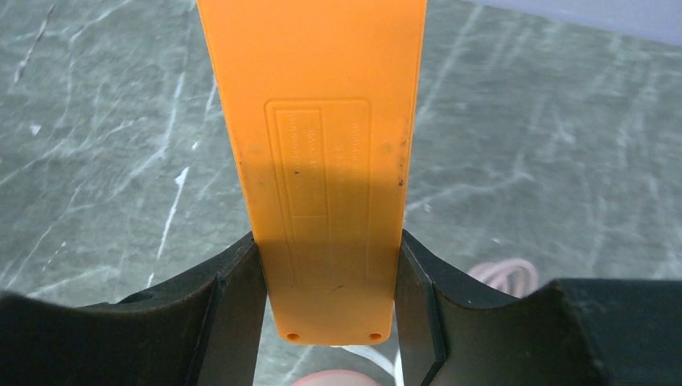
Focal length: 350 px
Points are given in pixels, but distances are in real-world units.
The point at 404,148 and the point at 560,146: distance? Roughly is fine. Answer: 35 cm
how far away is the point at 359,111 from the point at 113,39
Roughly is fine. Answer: 45 cm
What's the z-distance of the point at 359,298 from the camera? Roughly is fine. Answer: 13 cm
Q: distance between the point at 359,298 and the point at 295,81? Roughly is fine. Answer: 9 cm
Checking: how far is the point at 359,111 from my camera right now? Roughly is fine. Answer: 9 cm
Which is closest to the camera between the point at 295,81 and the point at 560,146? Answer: The point at 295,81
